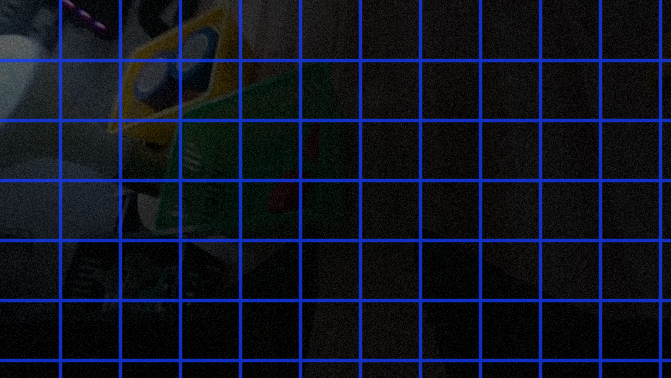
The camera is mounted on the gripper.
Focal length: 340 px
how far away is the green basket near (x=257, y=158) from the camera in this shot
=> 32 centimeters.
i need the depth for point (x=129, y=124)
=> 34 centimeters.
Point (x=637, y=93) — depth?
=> 20 centimeters.
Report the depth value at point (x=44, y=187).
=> 251 centimeters.
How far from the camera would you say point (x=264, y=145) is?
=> 32 centimeters.
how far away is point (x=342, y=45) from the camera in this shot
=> 33 centimeters.
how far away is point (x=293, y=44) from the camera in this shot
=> 36 centimeters.
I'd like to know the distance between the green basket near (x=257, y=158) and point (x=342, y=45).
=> 14 centimeters.
